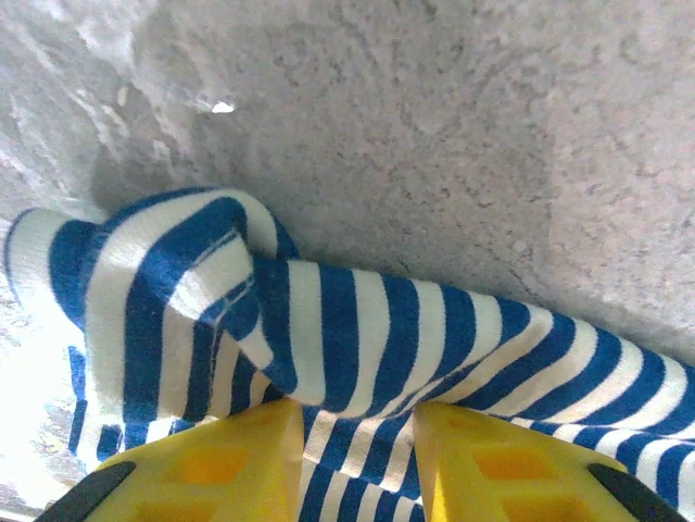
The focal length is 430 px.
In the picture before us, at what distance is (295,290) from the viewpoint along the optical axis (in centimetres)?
6.2

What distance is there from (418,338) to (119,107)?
0.168 feet

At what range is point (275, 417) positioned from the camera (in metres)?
0.08

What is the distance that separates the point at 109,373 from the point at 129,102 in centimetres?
3.7

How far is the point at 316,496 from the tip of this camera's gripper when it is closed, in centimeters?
2.3

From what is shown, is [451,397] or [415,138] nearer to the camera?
[415,138]

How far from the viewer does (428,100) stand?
50 millimetres

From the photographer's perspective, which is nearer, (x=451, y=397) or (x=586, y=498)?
(x=586, y=498)

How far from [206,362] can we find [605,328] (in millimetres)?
67

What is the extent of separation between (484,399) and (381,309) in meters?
0.03

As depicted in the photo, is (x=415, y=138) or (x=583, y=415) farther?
(x=583, y=415)

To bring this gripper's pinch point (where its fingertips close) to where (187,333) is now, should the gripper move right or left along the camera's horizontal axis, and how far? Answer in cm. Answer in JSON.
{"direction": "left", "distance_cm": 2.5}

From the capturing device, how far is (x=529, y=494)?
0.186 feet

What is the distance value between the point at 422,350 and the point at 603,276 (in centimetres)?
3.0

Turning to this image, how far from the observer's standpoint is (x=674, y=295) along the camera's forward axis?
0.217 ft

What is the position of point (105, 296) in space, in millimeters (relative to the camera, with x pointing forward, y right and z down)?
(56, -32, 5)

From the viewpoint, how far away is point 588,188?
0.182 feet

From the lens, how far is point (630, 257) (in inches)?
2.44

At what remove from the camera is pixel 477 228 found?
61 millimetres

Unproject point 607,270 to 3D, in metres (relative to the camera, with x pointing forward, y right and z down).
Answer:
(0.064, 0.039, 0.001)

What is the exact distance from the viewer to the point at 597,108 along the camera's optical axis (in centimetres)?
4.9

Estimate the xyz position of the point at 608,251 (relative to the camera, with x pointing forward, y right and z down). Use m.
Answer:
(0.062, 0.037, -0.001)

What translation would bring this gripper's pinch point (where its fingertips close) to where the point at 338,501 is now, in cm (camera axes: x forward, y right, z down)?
(0.8, -0.5, 2.2)

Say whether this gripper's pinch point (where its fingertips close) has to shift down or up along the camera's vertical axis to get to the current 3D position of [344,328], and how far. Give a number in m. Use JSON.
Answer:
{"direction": "up", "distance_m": 0.025}
